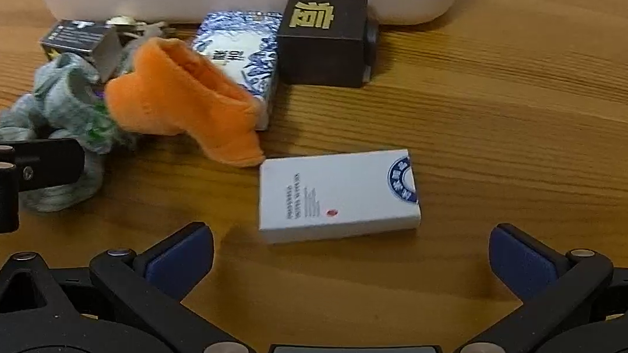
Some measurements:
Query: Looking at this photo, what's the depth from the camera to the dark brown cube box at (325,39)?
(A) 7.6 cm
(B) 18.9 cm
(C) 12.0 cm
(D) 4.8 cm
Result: B
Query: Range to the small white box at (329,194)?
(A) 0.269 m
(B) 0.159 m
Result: B
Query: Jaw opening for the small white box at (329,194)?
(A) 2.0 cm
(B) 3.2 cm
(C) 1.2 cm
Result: B
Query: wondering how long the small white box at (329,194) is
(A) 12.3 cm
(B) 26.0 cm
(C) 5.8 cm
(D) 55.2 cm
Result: C
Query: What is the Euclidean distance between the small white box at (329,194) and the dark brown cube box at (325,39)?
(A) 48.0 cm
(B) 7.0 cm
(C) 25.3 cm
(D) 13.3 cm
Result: B
